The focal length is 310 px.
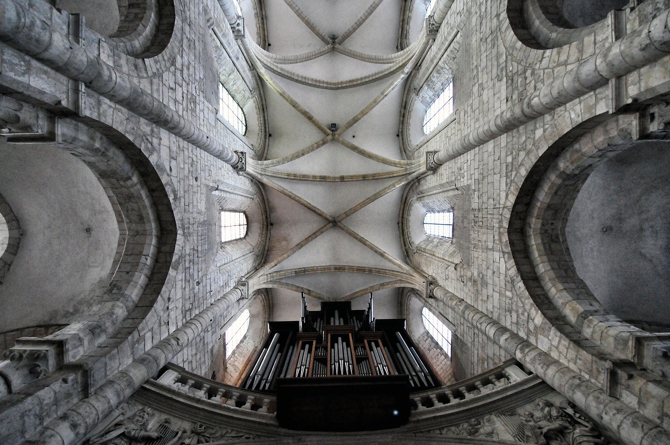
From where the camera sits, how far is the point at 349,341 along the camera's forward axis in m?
9.77

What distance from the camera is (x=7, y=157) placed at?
288 inches

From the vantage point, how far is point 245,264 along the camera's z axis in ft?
39.5

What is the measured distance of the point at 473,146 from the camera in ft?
25.8

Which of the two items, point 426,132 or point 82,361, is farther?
point 426,132

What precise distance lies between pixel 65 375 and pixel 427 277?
9.77m

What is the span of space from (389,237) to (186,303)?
9.89 m

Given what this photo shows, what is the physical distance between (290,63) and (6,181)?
10360 millimetres

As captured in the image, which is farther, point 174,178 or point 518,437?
point 174,178

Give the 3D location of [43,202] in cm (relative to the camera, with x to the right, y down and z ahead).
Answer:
(-755, -51, 811)

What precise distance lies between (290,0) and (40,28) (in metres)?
12.2

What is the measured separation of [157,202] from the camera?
256 inches

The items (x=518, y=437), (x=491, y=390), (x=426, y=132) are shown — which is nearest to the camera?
(x=518, y=437)

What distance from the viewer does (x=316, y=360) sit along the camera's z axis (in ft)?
29.7

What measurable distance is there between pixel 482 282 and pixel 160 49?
8.80 metres

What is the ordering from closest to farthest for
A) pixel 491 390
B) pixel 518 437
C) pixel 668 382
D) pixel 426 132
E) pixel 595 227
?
pixel 668 382
pixel 518 437
pixel 491 390
pixel 595 227
pixel 426 132

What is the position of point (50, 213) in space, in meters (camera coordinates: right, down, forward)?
(-7.49, -0.24, 8.24)

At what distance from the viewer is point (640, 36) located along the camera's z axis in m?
3.77

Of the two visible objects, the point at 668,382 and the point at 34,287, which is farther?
the point at 34,287

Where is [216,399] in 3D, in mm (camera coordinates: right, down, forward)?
(-2272, 3386, 6004)

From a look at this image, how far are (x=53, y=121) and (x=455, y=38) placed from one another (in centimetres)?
985

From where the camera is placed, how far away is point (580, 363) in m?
5.00

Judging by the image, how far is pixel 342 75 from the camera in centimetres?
1480
